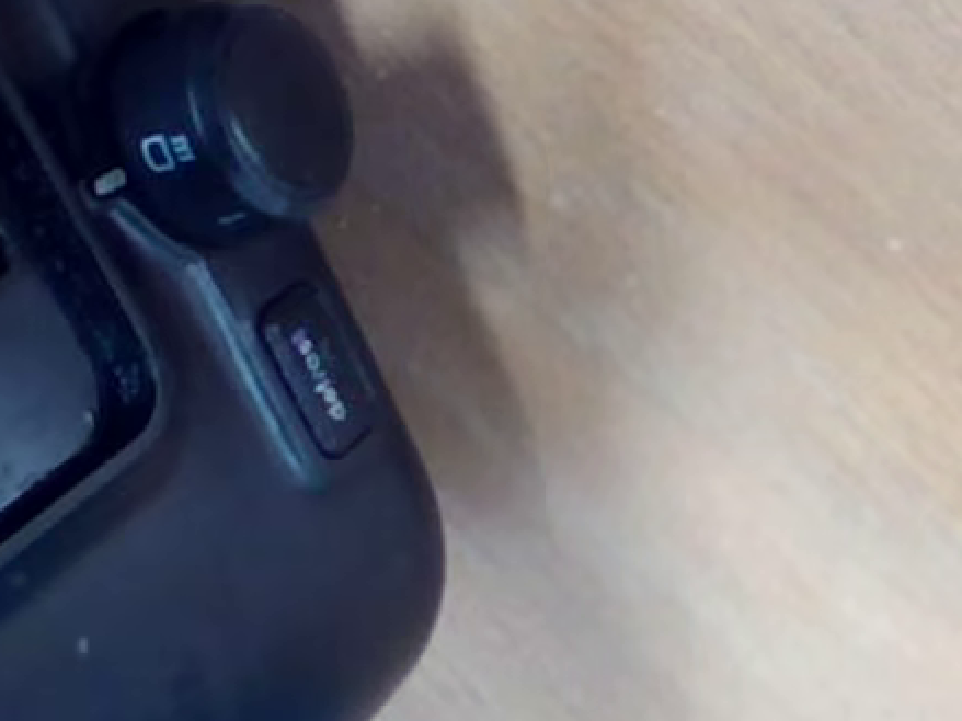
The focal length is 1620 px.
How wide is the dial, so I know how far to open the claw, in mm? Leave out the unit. 39
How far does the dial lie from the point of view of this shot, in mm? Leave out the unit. 262
